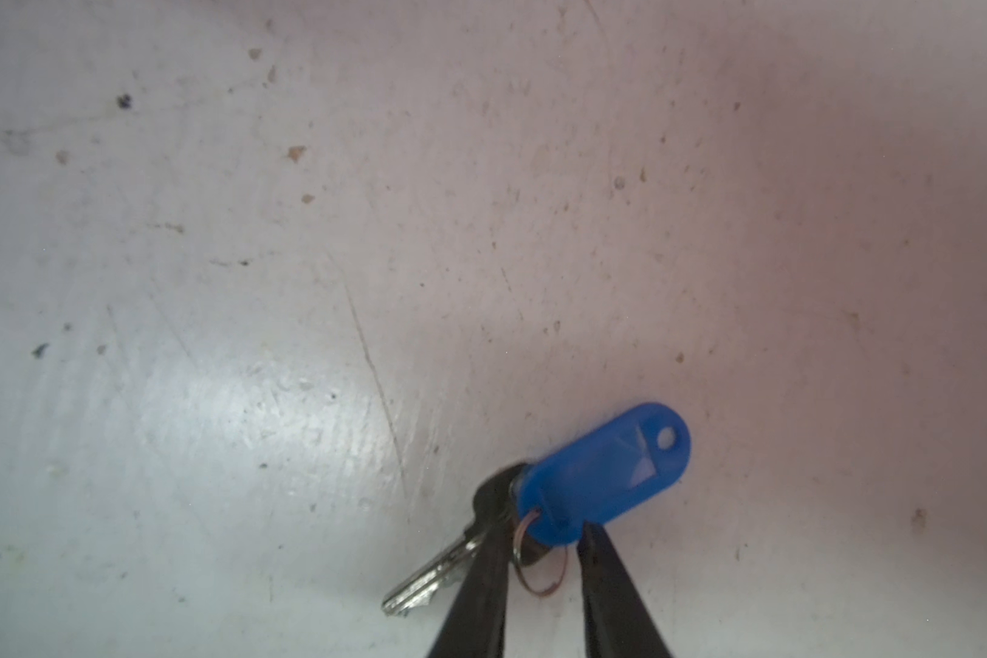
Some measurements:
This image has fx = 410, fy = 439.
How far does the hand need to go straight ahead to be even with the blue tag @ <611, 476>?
The blue tag @ <611, 476> is 1.4 centimeters ahead.
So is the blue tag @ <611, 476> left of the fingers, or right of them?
That's right.
